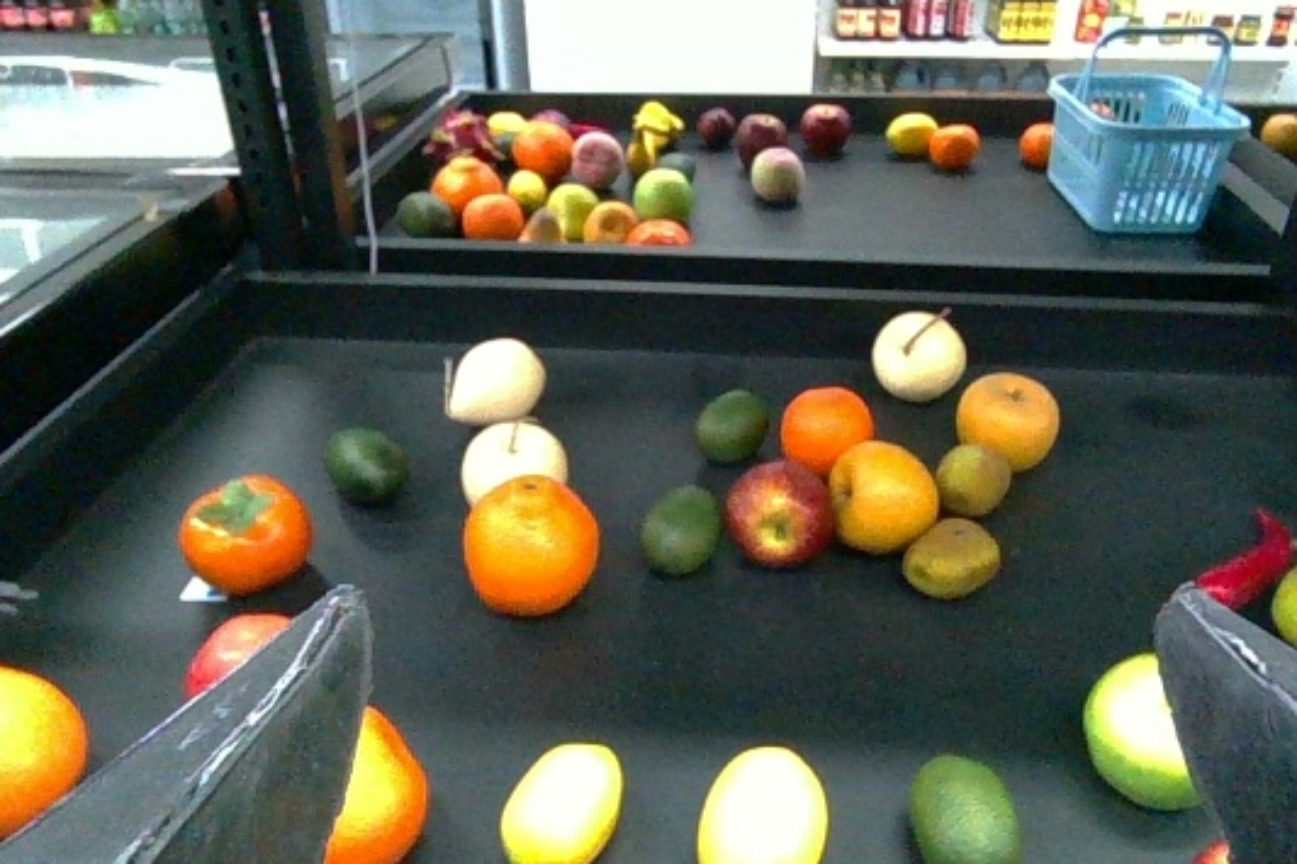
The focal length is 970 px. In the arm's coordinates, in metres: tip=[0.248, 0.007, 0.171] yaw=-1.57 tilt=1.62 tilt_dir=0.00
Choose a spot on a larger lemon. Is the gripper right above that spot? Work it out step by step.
Larger lemon: at (760, 826)
Where the gripper would land: below the picture
Error right in the picture ~ 0.024 m
Error up in the picture ~ 0.262 m
Picture right, in the arm's axes = (cos(yaw), sin(yaw)) = (cos(-1.57), sin(-1.57)) = (0.001, -1.000)
Picture up, in the arm's axes = (-sin(yaw), cos(yaw)) = (1.000, 0.001)
Move = error right * picture right + error up * picture up = 0.024 * (0.001, -1.000) + 0.262 * (1.000, 0.001) = (0.262, -0.024) m
New position = tip + move = (0.248, 0.007) + (0.262, -0.024) = (0.510, -0.017) m
Length of the move = sqrt(0.262**2 + (-0.024)**2) = 0.263 m
Lined up (within 0.02 m)? 0.263 >= 0.02, so no
